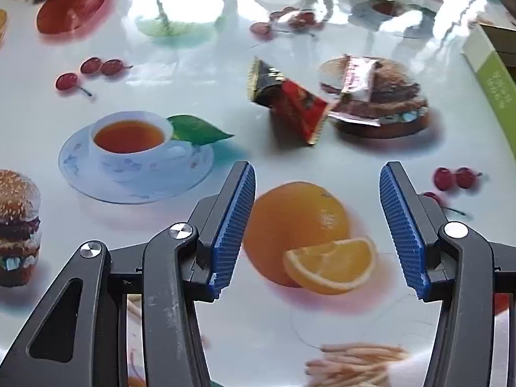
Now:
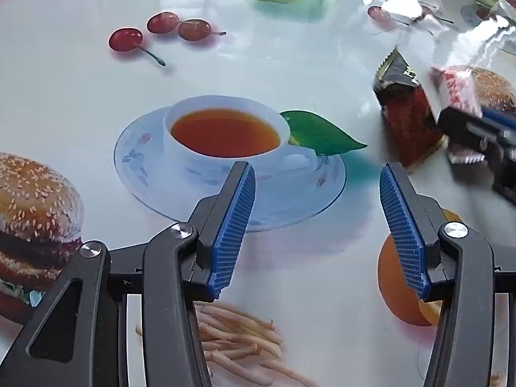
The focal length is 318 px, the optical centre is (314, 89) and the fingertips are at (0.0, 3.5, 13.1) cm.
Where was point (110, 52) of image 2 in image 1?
[56, 92]
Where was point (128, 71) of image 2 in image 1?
[67, 103]
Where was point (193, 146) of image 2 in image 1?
[107, 148]
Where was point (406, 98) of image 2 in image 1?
[279, 93]
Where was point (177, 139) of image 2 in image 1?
[98, 144]
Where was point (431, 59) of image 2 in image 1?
[312, 57]
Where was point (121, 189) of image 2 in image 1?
[63, 181]
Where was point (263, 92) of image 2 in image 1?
[156, 105]
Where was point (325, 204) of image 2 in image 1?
[196, 181]
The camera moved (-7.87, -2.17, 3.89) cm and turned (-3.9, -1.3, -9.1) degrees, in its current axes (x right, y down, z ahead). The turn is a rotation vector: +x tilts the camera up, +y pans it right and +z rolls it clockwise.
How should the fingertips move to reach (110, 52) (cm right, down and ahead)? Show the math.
Same point in image 1: (56, 92)
Lens distortion: too large to triangulate
Depth by eye ≈ 15.0 cm
Right of the camera ≈ -11.4 cm
Down from the camera ≈ -2.1 cm
From the fingertips = (right, down, depth) − fingertips = (-11.4, -2.1, 15.0) − (0.0, 3.5, 13.1) = (-11.4, -5.6, 1.9) cm
Would closing now pinch that exact spot? no
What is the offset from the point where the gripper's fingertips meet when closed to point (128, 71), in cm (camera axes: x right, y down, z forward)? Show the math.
Same point in image 1: (67, 103)
Lens distortion: too large to triangulate
Depth by eye ≈ 14.8 cm
Right of the camera ≈ -9.9 cm
Down from the camera ≈ -1.0 cm
From the fingertips = (right, down, depth) − fingertips = (-9.9, -1.0, 14.8) − (0.0, 3.5, 13.1) = (-9.9, -4.5, 1.7) cm
Would closing now pinch that exact spot? no
